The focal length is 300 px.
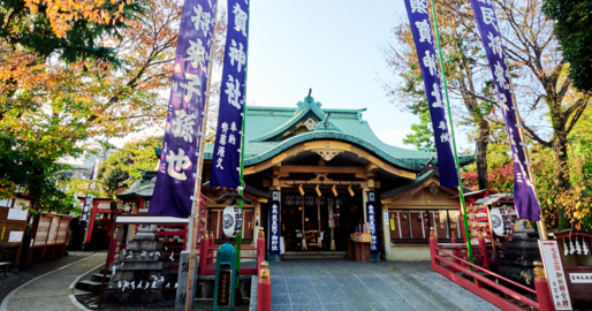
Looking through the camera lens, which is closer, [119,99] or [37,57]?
[37,57]

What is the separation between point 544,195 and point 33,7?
1499cm

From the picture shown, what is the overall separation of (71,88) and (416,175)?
44.4ft

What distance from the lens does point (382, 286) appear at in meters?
8.30

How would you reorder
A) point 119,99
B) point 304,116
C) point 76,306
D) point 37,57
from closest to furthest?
point 76,306 → point 37,57 → point 119,99 → point 304,116

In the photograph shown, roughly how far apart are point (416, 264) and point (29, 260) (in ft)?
51.2

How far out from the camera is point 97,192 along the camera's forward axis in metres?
22.4

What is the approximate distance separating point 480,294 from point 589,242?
444cm

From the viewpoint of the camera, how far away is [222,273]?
247 inches

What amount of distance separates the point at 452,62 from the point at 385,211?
6874 millimetres

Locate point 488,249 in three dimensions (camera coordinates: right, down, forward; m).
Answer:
(7.17, 3.49, 10.93)

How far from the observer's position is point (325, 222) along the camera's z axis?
15.7 meters

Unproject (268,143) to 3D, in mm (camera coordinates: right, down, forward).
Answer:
(-1392, -619, 15983)

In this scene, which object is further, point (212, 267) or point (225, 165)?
point (212, 267)

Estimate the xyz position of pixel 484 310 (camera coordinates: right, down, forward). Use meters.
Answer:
(4.23, 3.48, 6.59)

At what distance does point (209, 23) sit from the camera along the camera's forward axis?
23.3 ft

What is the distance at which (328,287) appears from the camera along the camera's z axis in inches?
321

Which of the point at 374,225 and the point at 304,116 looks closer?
the point at 374,225

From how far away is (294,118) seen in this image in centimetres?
1625

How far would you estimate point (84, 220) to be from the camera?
58.8 feet

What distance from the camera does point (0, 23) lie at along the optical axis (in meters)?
11.1

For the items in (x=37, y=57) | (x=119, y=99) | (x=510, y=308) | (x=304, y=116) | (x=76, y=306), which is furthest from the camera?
(x=304, y=116)

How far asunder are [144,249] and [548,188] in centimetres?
1636
